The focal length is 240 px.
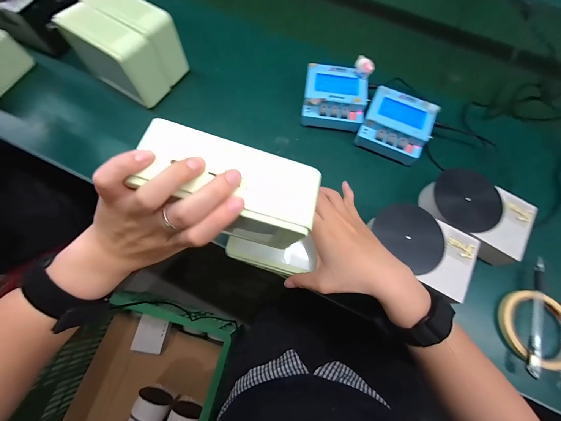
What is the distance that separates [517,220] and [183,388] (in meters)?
0.962

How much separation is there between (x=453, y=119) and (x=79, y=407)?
1.261m

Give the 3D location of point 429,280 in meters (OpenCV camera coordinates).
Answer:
(0.196, 0.093, 0.316)

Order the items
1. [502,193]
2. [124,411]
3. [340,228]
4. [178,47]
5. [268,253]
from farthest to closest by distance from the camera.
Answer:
[124,411] > [178,47] > [502,193] > [268,253] > [340,228]

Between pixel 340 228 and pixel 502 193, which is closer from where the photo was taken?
pixel 340 228

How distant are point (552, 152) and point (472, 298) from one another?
306mm

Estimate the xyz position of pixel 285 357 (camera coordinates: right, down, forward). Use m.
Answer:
(0.009, 0.254, 0.414)

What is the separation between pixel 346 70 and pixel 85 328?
101.2 centimetres

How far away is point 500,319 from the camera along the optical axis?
33.3cm

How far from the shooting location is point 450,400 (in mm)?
240

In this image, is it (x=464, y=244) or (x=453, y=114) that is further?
(x=453, y=114)

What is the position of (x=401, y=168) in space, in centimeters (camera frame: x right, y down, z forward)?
(20.7, -7.2, 40.9)

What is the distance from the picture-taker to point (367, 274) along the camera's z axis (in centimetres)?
24.7

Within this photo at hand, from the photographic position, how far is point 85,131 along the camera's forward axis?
43.4 cm

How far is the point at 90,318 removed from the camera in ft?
2.528

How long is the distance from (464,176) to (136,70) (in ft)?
1.687

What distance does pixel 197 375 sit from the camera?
779 millimetres

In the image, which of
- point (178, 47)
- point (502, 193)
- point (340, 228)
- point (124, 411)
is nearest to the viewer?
point (340, 228)

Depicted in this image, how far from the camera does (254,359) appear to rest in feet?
3.040

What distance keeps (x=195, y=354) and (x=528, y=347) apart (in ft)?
2.729

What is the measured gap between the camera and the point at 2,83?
1.405 feet

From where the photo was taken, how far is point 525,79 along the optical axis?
16.15 inches

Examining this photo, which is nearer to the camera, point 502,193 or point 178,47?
point 502,193
